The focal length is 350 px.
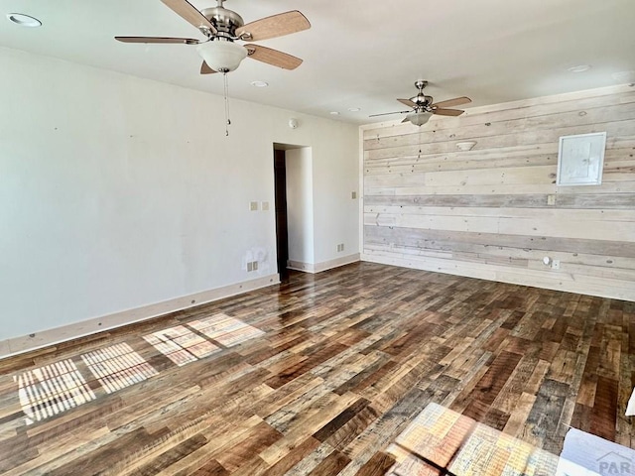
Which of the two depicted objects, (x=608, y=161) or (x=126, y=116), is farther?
(x=608, y=161)

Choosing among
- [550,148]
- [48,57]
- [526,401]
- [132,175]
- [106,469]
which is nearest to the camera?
[106,469]

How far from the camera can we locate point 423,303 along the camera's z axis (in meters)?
4.19

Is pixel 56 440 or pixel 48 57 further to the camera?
pixel 48 57

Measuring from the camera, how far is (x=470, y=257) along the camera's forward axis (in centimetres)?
539

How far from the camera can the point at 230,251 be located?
15.0 ft

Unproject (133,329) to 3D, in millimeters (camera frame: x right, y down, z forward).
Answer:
(-1895, 945, 3553)

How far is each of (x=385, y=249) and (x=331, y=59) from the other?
3.90 meters

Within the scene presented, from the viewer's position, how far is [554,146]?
4520 millimetres

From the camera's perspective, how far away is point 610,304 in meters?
4.06

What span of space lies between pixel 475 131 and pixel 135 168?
4624mm

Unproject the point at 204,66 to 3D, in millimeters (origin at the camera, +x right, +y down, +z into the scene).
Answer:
(-849, -1290, 2602)

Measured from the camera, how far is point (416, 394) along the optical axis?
7.78ft

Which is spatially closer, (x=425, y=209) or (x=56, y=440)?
(x=56, y=440)

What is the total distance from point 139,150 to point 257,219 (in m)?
1.74

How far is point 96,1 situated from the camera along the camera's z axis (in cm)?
211

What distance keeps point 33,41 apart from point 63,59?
0.39 m

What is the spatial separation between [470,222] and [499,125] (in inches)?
57.0

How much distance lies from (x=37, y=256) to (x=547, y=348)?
15.0ft

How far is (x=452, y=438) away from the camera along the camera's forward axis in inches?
76.6

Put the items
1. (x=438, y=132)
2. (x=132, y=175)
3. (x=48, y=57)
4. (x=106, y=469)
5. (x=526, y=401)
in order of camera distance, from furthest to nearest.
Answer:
(x=438, y=132)
(x=132, y=175)
(x=48, y=57)
(x=526, y=401)
(x=106, y=469)

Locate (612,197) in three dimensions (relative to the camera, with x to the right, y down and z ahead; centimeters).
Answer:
(357, -49, 417)

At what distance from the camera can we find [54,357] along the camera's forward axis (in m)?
2.98
